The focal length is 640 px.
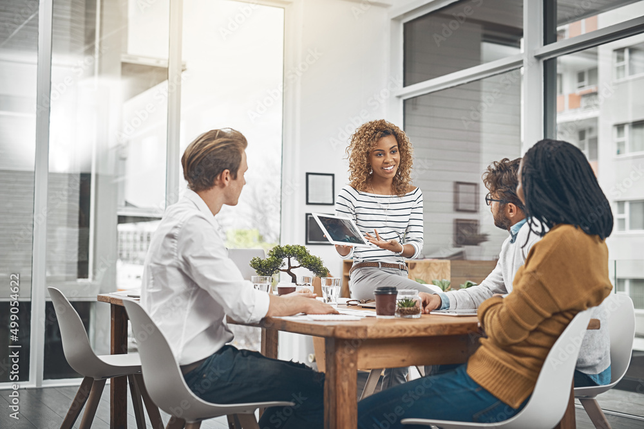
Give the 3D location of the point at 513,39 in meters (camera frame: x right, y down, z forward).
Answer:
(1.47, -1.34, 4.90)

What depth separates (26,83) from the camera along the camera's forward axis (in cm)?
479

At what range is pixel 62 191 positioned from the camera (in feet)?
16.0

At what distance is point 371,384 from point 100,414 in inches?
68.6

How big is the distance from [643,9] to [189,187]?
10.5 feet

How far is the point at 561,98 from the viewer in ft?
14.7

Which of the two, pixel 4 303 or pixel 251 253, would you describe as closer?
pixel 251 253

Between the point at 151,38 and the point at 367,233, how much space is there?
326 centimetres

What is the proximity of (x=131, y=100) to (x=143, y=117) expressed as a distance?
0.17 meters

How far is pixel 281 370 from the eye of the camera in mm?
1980

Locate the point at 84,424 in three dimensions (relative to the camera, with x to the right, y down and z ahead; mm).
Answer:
(-940, 832, 2525)

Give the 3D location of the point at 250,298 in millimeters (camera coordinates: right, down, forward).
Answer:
(-212, 249, 1886)

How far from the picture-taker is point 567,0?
441cm

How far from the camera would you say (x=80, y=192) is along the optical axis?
493 centimetres

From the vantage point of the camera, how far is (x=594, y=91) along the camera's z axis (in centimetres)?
428

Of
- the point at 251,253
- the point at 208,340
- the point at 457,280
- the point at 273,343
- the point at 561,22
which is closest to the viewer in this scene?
the point at 208,340

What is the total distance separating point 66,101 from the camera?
4930 millimetres

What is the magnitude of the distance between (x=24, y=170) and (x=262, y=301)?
11.6ft

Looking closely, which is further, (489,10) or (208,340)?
(489,10)

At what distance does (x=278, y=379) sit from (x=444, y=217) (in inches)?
151

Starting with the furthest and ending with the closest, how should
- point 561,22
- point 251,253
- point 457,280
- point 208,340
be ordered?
point 457,280 → point 561,22 → point 251,253 → point 208,340

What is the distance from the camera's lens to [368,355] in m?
1.77
